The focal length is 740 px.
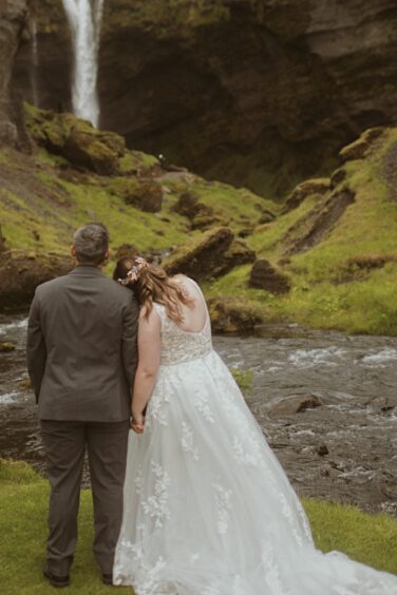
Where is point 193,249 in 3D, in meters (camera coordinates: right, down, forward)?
(-0.26, -2.57, 39.26)

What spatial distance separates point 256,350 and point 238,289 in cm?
1014

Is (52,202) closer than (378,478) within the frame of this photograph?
No

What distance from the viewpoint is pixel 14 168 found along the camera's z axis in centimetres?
7050

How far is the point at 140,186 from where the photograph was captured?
75938 mm

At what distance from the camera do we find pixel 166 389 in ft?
27.3

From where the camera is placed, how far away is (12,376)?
22.4m

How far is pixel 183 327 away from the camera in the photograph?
835cm

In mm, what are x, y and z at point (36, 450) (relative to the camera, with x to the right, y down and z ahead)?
(-3355, 3151, 15463)

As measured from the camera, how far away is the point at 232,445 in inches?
325

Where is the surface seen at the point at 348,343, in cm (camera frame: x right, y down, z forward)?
(540, 161, 2745)

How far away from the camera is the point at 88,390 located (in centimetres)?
793

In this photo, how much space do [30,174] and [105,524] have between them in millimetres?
66385

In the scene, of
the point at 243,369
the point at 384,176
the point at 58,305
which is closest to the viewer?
the point at 58,305

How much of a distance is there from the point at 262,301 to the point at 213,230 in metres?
6.95

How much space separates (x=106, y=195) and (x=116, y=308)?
68567mm

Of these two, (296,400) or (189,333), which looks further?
(296,400)

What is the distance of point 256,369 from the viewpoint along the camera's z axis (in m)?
23.4

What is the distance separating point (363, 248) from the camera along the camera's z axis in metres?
38.0

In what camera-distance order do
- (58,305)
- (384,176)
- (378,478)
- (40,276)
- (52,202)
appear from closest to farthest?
(58,305) → (378,478) → (40,276) → (384,176) → (52,202)

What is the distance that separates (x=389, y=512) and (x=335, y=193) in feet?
125

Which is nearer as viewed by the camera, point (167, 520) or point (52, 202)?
point (167, 520)

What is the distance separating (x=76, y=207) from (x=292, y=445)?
185 feet
